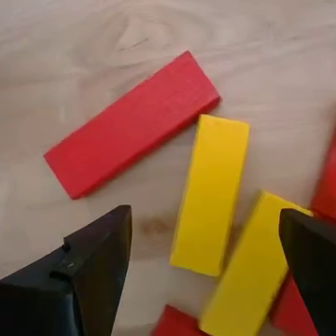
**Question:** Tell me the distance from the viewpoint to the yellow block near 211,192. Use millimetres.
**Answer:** around 144 mm

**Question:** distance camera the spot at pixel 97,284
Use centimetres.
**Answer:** around 7.1 cm

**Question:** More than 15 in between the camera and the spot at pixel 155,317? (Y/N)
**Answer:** N

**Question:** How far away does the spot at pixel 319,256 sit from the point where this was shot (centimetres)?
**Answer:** around 8.0 cm

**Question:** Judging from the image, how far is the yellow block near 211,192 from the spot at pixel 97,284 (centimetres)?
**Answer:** around 8.3 cm

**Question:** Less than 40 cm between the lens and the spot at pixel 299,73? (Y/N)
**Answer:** Y

